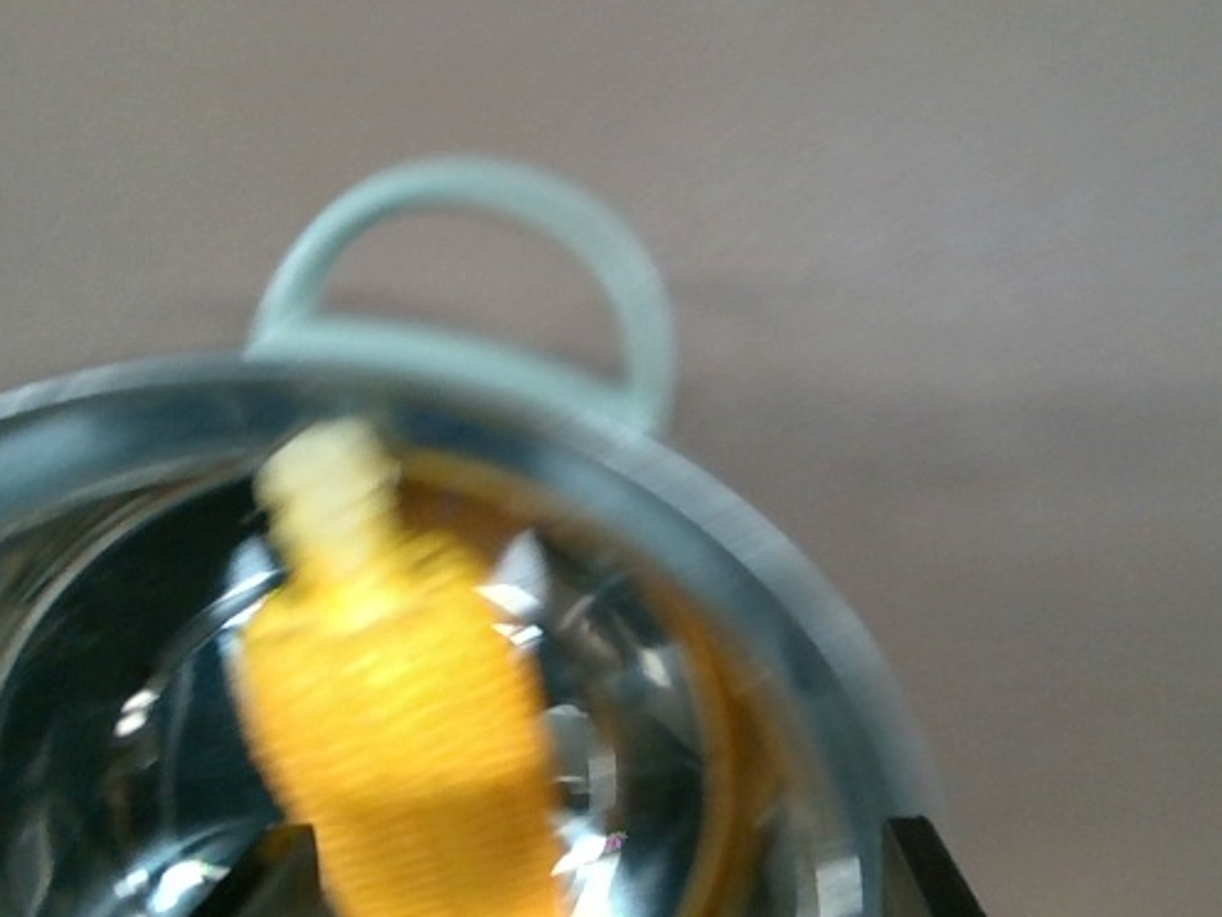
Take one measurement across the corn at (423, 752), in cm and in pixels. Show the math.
Real span ~ 5.5 cm
Edges: (280, 798), (540, 715)
Apparent span = sqrt((540 - 280)**2 + (798 - 715)**2) = 273 px
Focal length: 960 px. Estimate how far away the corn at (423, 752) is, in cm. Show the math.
Depth = focal length * real span / apparent span = 960 * 5.5 / 273 = 19.3 cm
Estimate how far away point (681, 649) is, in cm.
24.2
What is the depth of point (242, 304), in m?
0.276
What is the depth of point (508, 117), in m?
0.277
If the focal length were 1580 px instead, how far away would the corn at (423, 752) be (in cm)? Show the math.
Depth = focal length * real span / apparent span = 1580 * 5.5 / 273 = 31.8 cm
